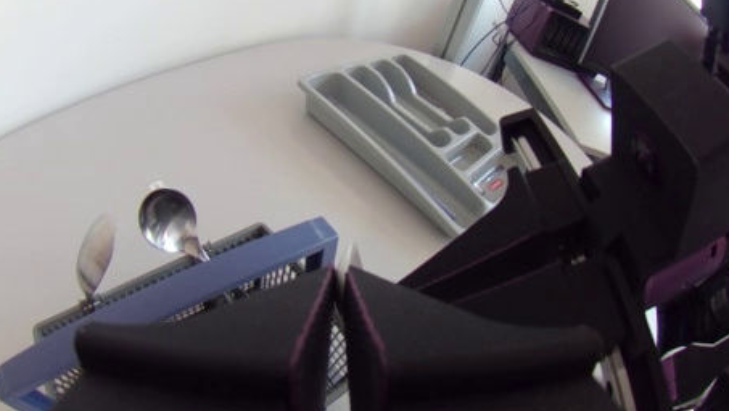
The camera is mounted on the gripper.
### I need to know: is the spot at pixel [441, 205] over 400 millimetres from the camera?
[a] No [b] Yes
b

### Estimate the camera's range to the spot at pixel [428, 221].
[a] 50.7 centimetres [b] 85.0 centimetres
a

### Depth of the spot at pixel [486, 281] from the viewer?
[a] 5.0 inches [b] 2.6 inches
a

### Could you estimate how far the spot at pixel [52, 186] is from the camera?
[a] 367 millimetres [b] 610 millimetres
a

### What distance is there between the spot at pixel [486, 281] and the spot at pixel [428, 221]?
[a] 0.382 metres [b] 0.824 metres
a

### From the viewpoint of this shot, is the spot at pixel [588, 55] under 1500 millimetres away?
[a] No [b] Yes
b

